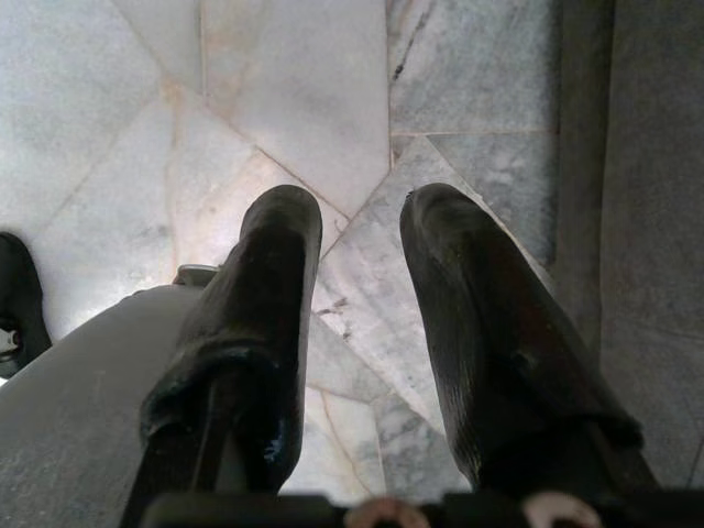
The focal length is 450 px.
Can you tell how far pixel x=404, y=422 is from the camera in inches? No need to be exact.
roughly 28 in
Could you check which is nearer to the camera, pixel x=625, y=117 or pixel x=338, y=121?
pixel x=625, y=117
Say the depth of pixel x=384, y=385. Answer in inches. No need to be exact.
roughly 27 in
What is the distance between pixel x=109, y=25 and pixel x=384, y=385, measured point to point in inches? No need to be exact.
roughly 25 in
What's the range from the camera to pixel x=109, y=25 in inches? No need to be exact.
roughly 23 in
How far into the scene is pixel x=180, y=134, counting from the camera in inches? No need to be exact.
roughly 24 in
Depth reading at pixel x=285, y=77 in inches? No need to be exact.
roughly 24 in
